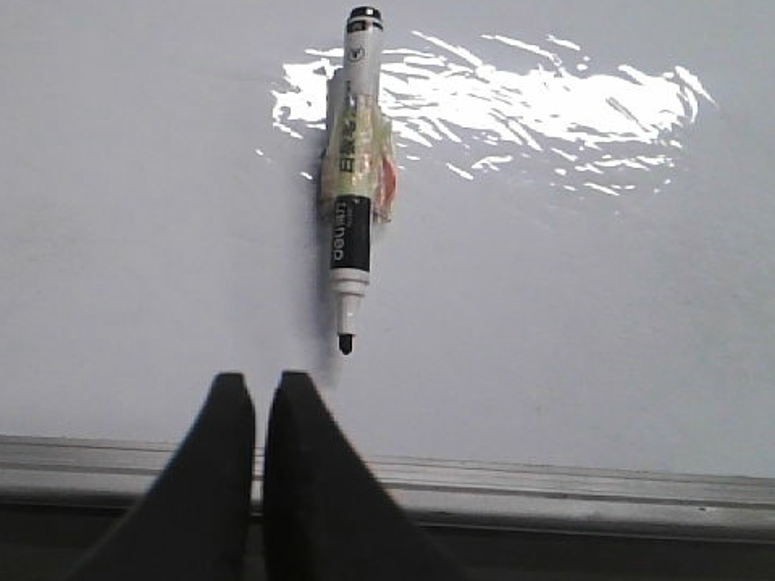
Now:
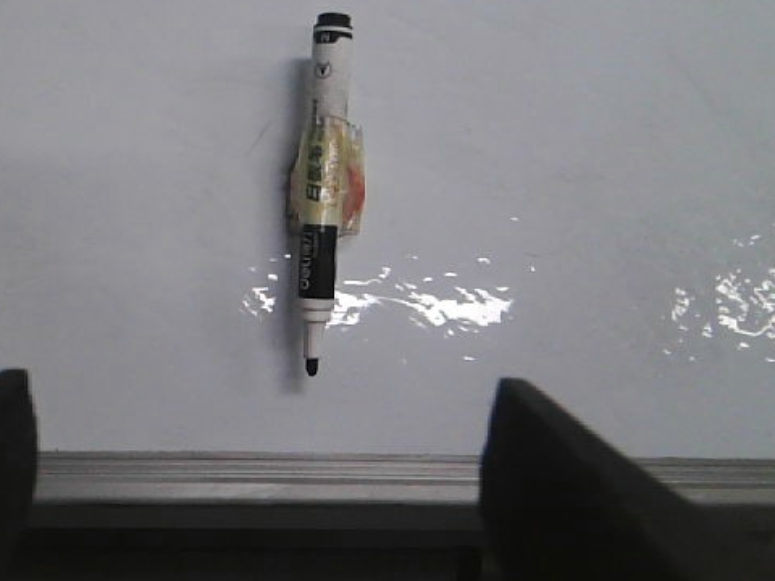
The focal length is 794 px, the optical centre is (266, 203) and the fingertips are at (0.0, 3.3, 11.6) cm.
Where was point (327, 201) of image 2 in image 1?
[360, 173]
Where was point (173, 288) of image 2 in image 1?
[199, 269]
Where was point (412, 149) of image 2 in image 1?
[441, 149]
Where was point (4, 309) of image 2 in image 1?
[28, 285]
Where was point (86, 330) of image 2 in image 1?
[110, 308]
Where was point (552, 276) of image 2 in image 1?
[593, 276]
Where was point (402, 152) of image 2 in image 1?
[432, 151]
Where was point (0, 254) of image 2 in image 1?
[28, 231]
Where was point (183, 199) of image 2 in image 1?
[211, 184]
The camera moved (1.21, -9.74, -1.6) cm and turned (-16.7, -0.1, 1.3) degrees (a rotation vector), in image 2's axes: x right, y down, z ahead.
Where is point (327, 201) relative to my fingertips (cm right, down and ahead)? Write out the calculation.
Same point in image 1: (360, 173)
Lens distortion: small
With the camera's turn undone = (360, 173) rotated by (16.7, 0.1, -1.3) degrees = (363, -71)
Disparity in y = -71 - 201 = -272 px
Pixels from centre = -71 - 203 = -274 px
Depth = (focal length * move down - pixels from centre * move ahead) / disparity = (794 * (-9.74) - (-274) * (-1.6)) / (-272) = (-7733.56 - 438.4) / (-272) = -8171.96 / (-272) = 30.0 cm
Right of the camera = (x - centre x) * depth / focal length = (327 - 266) * 30.0 / 794 = 2.3 cm
Down from the camera = (y - centre y) * depth / focal length = (201 - 203) * 30.0 / 794 = -0.1 cm
From the fingertips = (right, down, depth) - fingertips = (2.3, -0.1, 30.0) - (0.0, 3.3, 11.6) = (2.3, -3.4, 18.4) cm
Between the fingers? no
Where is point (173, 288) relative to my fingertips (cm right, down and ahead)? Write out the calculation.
Same point in image 1: (199, 269)
Lens distortion: small
With the camera's turn undone = (199, 269) rotated by (16.7, 0.1, -1.3) degrees = (198, 37)
Disparity in y = 37 - 288 = -251 px
Pixels from centre = 37 - 203 = -166 px
Depth = (focal length * move down - pixels from centre * move ahead) / disparity = (794 * (-9.74) - (-166) * (-1.6)) / (-251) = (-7733.56 - 265.6) / (-251) = -7999.16 / (-251) = 31.9 cm
Right of the camera = (x - centre x) * depth / focal length = (173 - 266) * 31.9 / 794 = -3.7 cm
Down from the camera = (y - centre y) * depth / focal length = (288 - 203) * 31.9 / 794 = 3.4 cm
From the fingertips = (right, down, depth) - fingertips = (-3.7, 3.4, 31.9) - (0.0, 3.3, 11.6) = (-3.7, 0.1, 20.3) cm
Between the fingers? no
